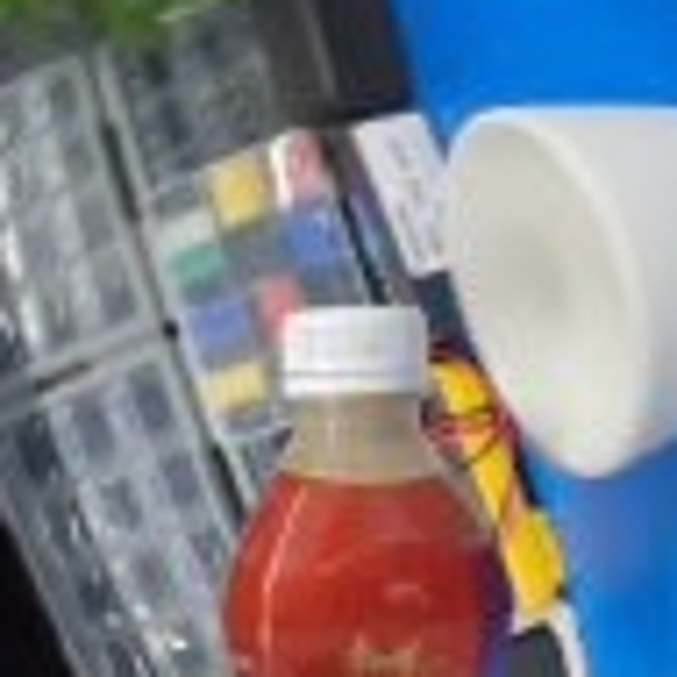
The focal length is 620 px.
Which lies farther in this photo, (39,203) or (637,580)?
(39,203)

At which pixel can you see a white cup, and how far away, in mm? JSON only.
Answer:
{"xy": [637, 267], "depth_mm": 106}

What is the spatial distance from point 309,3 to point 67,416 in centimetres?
34.5

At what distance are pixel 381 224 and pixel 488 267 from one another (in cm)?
22.2

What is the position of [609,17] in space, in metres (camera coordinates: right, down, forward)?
(0.092, -0.121, 0.185)

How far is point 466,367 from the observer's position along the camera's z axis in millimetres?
407

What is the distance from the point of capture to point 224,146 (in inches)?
19.46

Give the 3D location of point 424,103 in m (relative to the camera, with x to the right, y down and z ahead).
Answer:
(0.051, -0.152, 0.374)

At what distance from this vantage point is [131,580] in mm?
449

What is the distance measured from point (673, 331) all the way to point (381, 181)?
10.77 inches

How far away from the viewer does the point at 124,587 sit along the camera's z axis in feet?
1.469

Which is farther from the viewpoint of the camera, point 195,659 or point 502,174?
point 195,659

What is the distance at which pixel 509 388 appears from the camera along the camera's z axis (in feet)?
0.554

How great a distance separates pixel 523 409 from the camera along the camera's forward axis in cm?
16.5

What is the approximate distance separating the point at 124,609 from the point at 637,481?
39.3 cm

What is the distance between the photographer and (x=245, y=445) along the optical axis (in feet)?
1.537

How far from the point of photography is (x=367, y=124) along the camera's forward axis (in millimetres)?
370

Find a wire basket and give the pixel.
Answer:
(67, 288)

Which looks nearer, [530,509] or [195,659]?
[530,509]
